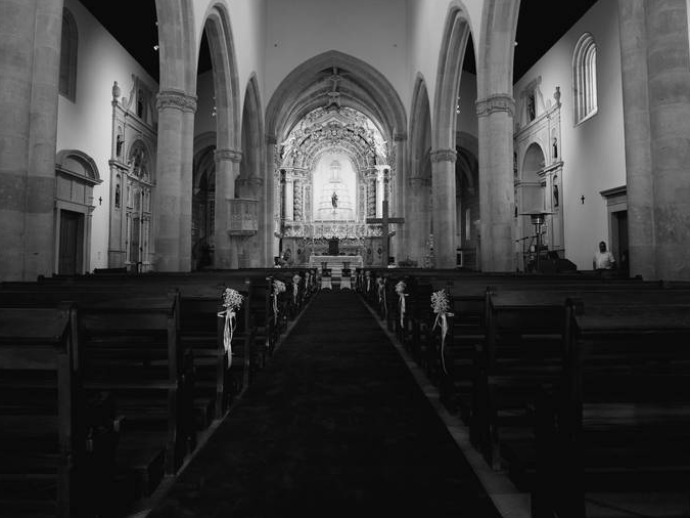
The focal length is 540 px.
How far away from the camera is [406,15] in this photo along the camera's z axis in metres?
20.2

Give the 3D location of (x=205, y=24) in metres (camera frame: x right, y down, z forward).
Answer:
(-3.31, -5.57, 12.60)

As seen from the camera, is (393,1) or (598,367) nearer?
(598,367)

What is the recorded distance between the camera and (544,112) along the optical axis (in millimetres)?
16850

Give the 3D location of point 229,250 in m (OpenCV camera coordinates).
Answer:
(-2.99, -0.23, 13.97)

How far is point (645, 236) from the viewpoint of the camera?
594 centimetres

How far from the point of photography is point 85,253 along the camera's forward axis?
1342cm

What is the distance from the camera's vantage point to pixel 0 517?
6.46ft

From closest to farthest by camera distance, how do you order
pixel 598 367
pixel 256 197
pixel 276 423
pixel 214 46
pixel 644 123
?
pixel 598 367
pixel 276 423
pixel 644 123
pixel 214 46
pixel 256 197

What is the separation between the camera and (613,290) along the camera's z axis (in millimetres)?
3546

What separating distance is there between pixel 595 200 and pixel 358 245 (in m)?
15.4

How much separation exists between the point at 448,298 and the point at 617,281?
73.5 inches

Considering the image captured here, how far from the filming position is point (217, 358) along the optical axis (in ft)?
12.9

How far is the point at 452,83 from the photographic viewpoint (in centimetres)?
1451

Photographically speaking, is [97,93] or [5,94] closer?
[5,94]

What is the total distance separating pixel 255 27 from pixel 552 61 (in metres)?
9.34

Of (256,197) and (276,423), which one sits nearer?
(276,423)

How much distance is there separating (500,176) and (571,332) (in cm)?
882

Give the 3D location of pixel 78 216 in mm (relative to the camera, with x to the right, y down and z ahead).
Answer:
(-6656, -1060, 13345)

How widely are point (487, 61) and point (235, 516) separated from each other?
9.97 meters

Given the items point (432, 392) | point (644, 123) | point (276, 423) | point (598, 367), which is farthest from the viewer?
point (644, 123)

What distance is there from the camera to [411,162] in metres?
20.0

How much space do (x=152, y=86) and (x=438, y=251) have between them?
11181 mm
